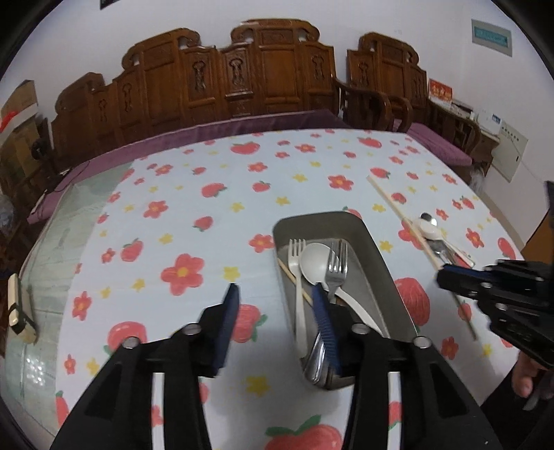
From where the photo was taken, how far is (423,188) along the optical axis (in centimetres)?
41.6

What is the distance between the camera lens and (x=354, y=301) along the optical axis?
225 millimetres

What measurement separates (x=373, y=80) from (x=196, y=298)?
154.5cm

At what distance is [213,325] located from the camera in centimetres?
8.1

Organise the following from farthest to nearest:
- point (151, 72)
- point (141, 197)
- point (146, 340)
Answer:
point (151, 72) → point (141, 197) → point (146, 340)

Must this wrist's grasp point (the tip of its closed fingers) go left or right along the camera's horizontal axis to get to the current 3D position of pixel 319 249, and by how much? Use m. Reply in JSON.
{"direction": "right", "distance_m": 0.056}

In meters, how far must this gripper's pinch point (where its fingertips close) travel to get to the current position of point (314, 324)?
0.129

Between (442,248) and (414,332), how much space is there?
0.210 m

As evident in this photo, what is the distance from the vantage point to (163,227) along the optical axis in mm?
346

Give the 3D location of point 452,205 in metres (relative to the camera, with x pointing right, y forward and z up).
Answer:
(0.422, 0.377, 0.073)

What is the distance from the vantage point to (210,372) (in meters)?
0.065

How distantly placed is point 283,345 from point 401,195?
1.243 ft

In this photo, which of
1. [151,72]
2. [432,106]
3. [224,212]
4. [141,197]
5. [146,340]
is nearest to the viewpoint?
[146,340]

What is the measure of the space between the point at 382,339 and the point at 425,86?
1.866 m

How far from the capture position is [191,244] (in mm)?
319

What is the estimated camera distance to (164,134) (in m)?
1.003

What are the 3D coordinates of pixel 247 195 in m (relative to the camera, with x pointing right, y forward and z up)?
(-0.055, 0.395, 0.076)

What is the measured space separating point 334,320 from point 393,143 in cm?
71.2

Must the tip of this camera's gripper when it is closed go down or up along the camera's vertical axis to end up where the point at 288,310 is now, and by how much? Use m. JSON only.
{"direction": "down", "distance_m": 0.055}

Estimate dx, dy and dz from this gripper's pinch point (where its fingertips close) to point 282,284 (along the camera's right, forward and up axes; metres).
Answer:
(0.008, 0.134, -0.027)

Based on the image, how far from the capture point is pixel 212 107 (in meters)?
1.033

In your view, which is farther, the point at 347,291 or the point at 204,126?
the point at 204,126

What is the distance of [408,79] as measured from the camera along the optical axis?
0.999m

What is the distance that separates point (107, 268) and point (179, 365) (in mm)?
350

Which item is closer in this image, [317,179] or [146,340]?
[146,340]

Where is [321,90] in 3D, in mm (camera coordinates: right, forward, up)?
(273, 1054, 882)

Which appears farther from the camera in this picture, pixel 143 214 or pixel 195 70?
pixel 195 70
